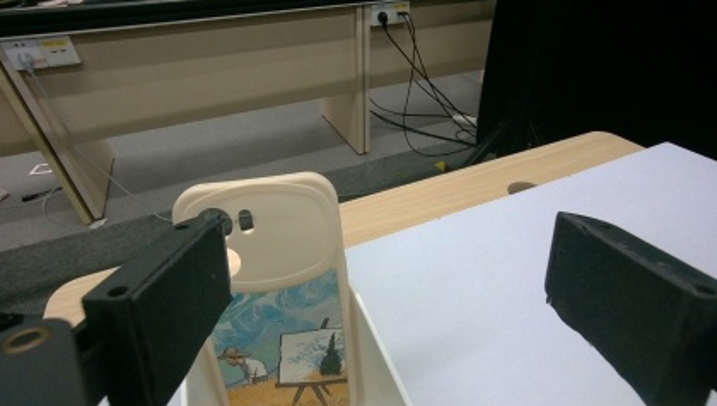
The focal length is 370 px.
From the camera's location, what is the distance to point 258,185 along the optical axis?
0.18 metres

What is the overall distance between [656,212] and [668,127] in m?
0.80

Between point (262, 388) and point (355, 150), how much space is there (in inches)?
67.21

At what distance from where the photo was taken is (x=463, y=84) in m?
2.54

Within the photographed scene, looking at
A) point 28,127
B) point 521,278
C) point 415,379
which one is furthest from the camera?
point 28,127

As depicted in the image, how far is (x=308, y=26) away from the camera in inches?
56.06

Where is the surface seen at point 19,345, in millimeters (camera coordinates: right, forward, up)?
(-50, 54, -21)

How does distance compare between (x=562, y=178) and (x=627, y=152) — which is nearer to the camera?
(x=562, y=178)

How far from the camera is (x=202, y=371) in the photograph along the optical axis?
20.1 cm

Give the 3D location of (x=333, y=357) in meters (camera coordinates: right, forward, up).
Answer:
(-0.015, 0.221, -0.093)

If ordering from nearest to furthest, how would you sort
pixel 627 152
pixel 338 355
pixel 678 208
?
pixel 338 355, pixel 678 208, pixel 627 152

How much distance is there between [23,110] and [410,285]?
4.788 ft

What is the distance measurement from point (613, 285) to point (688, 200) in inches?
19.28

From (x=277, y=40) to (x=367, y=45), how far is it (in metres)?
0.37

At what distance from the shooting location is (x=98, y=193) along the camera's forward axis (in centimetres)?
153.8

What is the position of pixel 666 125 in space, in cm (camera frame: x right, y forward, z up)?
(84.1, 100.4, 21.2)

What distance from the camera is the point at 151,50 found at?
126.4 cm

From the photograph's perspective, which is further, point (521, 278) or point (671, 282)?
point (521, 278)

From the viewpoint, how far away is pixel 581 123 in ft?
4.09

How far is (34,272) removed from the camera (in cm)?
127.7

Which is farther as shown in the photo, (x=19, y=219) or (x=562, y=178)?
(x=19, y=219)

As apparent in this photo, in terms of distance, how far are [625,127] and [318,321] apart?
1.26 m

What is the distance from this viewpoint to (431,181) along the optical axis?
1.684 feet
